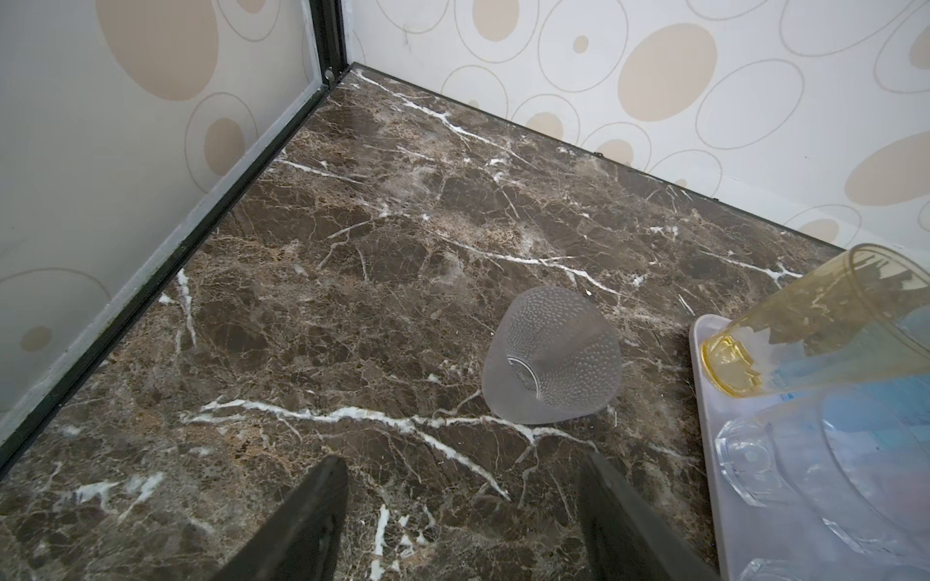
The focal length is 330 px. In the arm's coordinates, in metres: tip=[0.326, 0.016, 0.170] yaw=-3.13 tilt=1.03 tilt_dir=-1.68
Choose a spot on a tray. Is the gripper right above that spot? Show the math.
Tray: at (757, 533)
Spot straight below the gripper: (411, 496)
Error right in the image ≈ 0.277 m
Error up in the image ≈ -0.027 m
Image right, in the arm's axes = (cos(yaw), sin(yaw)) = (cos(-3.13), sin(-3.13)) = (-1.000, -0.012)
Image up, in the arm's axes = (-sin(yaw), cos(yaw)) = (0.012, -1.000)
Move = error right × image right + error up × image up = 0.277 × (-1.000, -0.012) + (-0.027) × (0.012, -1.000) = (-0.277, 0.024) m
Goal = tip + move = (0.326, 0.016) + (-0.277, 0.024) = (0.049, 0.040) m
Length of the move = √((-0.277)² + 0.024²) = 0.278 m
Lined up (within 0.02 m)? 0.278 ≥ 0.02, so no
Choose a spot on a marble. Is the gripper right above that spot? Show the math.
Marble: at (308, 347)
Spot straight below the gripper: (411, 496)
Error right in the image ≈ -0.090 m
Error up in the image ≈ 0.097 m
Image right, in the arm's axes = (cos(yaw), sin(yaw)) = (cos(-3.13), sin(-3.13)) = (-1.000, -0.012)
Image up, in the arm's axes = (-sin(yaw), cos(yaw)) = (0.012, -1.000)
Move = error right × image right + error up × image up = -0.090 × (-1.000, -0.012) + 0.097 × (0.012, -1.000) = (0.091, -0.096) m
Goal = tip + move = (0.326, 0.016) + (0.091, -0.096) = (0.417, -0.080) m
Length of the move = √(0.091² + (-0.096)²) = 0.132 m
Lined up (within 0.02 m)? 0.132 ≥ 0.02, so no
